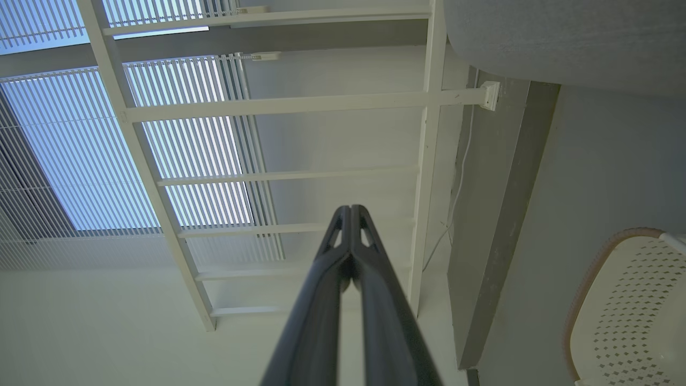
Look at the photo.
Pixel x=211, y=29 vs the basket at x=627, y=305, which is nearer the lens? the basket at x=627, y=305
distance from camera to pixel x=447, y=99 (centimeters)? 69.9 cm
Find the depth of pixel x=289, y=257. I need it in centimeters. 113.4 cm
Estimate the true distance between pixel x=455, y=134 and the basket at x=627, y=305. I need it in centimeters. 54.3 cm
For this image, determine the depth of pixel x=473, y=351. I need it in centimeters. 94.1 cm
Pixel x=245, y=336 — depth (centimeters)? 104.6 cm
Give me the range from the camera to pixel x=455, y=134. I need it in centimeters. 78.8 cm
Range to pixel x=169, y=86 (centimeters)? 79.6 cm
